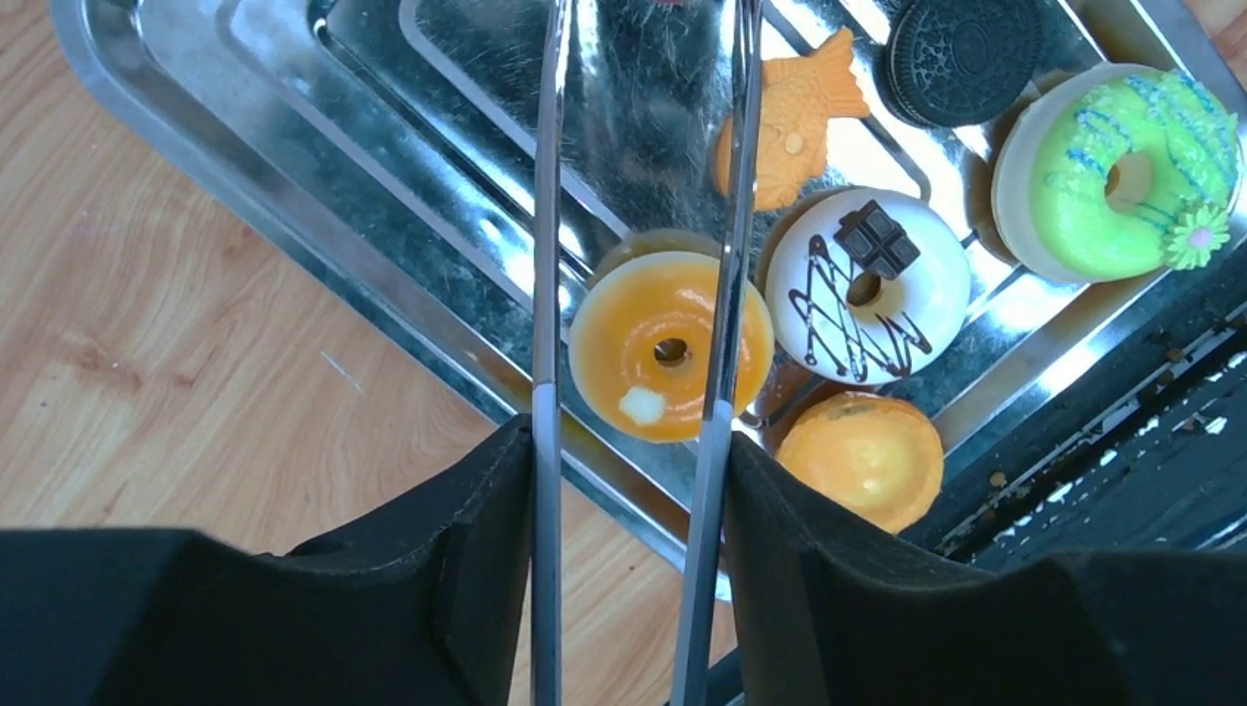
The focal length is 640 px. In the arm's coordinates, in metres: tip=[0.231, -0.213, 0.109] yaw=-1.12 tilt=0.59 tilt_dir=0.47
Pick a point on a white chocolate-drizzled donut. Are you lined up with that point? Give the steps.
White chocolate-drizzled donut: at (869, 287)
Going straight down, the gripper lands at: (638, 359)
Gap right in the picture ≈ 0.078 m
Gap up in the picture ≈ 0.023 m
Picture right, in the arm's axes = (cos(yaw), sin(yaw)) = (cos(-1.12), sin(-1.12)) = (0.436, -0.900)
Picture up, in the arm's axes = (-sin(yaw), cos(yaw)) = (0.900, 0.436)
Move = gap right · picture right + gap up · picture up = 0.078 · (0.436, -0.900) + 0.023 · (0.900, 0.436) = (0.055, -0.060) m
New position = tip + move = (0.231, -0.213) + (0.055, -0.060) = (0.286, -0.273) m
Distance to move = √(0.055² + (-0.060)²) = 0.081 m
Lined up (within 0.02 m)? 0.081 ≥ 0.02, so no
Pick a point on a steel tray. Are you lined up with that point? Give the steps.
Steel tray: at (222, 147)
Going straight down, the gripper lands at: (638, 359)
Gap right in the picture ≈ -0.147 m
Gap up in the picture ≈ 0.068 m
Picture right, in the arm's axes = (cos(yaw), sin(yaw)) = (cos(-1.12), sin(-1.12)) = (0.436, -0.900)
Picture up, in the arm's axes = (-sin(yaw), cos(yaw)) = (0.900, 0.436)
Move = gap right · picture right + gap up · picture up = -0.147 · (0.436, -0.900) + 0.068 · (0.900, 0.436) = (-0.003, 0.162) m
New position = tip + move = (0.231, -0.213) + (-0.003, 0.162) = (0.228, -0.051) m
Distance to move = √((-0.003)² + 0.162²) = 0.162 m
Lined up (within 0.02 m)? 0.162 ≥ 0.02, so no
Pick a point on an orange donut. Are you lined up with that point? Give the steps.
Orange donut: at (668, 346)
Going straight down, the gripper lands at: (638, 359)
Gap right in the picture ≈ 0.010 m
Gap up in the picture ≈ 0.003 m
Picture right, in the arm's axes = (cos(yaw), sin(yaw)) = (cos(-1.12), sin(-1.12)) = (0.436, -0.900)
Picture up, in the arm's axes = (-sin(yaw), cos(yaw)) = (0.900, 0.436)
Move = gap right · picture right + gap up · picture up = 0.010 · (0.436, -0.900) + 0.003 · (0.900, 0.436) = (0.007, -0.008) m
New position = tip + move = (0.231, -0.213) + (0.007, -0.008) = (0.238, -0.221) m
Distance to move = √(0.007² + (-0.008)²) = 0.011 m
Lined up (within 0.02 m)? 0.011 < 0.02, so yes
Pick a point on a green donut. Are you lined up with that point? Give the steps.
Green donut: at (1124, 168)
Going straight down, the gripper lands at: (638, 359)
Gap right in the picture ≈ 0.153 m
Gap up in the picture ≈ 0.064 m
Picture right, in the arm's axes = (cos(yaw), sin(yaw)) = (cos(-1.12), sin(-1.12)) = (0.436, -0.900)
Picture up, in the arm's axes = (-sin(yaw), cos(yaw)) = (0.900, 0.436)
Move = gap right · picture right + gap up · picture up = 0.153 · (0.436, -0.900) + 0.064 · (0.900, 0.436) = (0.124, -0.110) m
New position = tip + move = (0.231, -0.213) + (0.124, -0.110) = (0.355, -0.323) m
Distance to move = √(0.124² + (-0.110)²) = 0.166 m
Lined up (within 0.02 m)? 0.166 ≥ 0.02, so no
